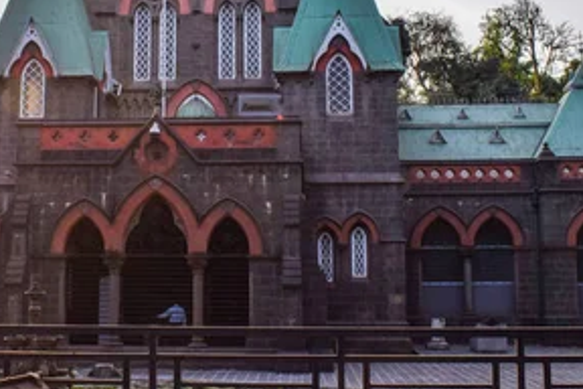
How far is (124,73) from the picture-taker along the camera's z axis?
2644 centimetres

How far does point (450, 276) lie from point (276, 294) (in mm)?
8395

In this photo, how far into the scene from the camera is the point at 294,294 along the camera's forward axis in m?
19.9

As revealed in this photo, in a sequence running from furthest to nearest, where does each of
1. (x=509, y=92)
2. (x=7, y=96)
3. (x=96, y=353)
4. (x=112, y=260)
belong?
(x=509, y=92)
(x=7, y=96)
(x=112, y=260)
(x=96, y=353)

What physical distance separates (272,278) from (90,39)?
985cm

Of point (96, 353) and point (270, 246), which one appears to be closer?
point (96, 353)

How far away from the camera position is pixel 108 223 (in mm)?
20169

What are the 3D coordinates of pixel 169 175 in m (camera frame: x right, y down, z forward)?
(-2.74, -0.43, 20.33)

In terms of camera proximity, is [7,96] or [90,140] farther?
[7,96]

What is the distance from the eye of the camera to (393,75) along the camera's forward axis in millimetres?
24316

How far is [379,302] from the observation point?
2366 cm

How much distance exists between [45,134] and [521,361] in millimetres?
13941

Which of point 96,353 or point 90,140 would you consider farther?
point 90,140

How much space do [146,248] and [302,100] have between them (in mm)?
5865

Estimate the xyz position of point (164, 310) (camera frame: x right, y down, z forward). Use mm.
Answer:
(-2992, 2729, 21717)

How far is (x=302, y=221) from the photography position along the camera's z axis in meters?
22.8

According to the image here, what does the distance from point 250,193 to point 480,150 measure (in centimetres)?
1111

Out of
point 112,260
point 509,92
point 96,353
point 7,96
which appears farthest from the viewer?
point 509,92

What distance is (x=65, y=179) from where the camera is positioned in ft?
66.7

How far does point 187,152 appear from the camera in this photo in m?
20.3

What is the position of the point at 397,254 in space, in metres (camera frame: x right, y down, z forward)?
(2.66, 1.48, 23.60)

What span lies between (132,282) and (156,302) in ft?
2.51

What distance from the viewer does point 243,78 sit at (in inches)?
1038
